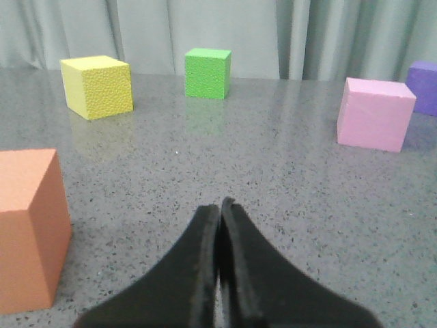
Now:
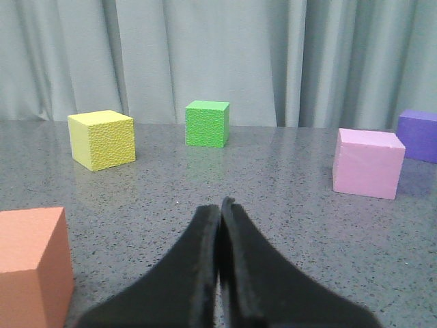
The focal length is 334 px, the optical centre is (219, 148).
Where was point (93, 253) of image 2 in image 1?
[91, 200]
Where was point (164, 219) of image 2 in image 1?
[163, 168]
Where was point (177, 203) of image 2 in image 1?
[177, 153]
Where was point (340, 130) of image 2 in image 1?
[348, 79]
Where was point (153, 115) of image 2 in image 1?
[151, 65]
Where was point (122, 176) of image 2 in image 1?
[119, 126]
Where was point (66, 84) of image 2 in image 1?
[58, 29]
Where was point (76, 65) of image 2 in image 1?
[67, 8]
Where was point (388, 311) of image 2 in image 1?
[392, 261]
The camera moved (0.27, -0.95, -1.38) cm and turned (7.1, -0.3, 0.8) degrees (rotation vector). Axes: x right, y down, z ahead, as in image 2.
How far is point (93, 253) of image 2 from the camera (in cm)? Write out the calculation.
Same point in image 1: (91, 200)
Lens distortion: small
With the camera's turn undone = (91, 200) rotated by (-7.1, 0.3, -0.8) degrees = (91, 245)
Disparity in y = 245 − 253 = -8 px, too small to triangulate
Estimated depth ≈ 26.5 cm
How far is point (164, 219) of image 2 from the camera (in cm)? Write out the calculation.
Same point in image 1: (163, 168)
Lens distortion: small
With the camera's turn undone = (163, 168) rotated by (-7.1, 0.3, -0.8) degrees = (165, 211)
Disparity in y = 211 − 219 = -8 px, too small to triangulate
Estimated depth ≈ 31.5 cm
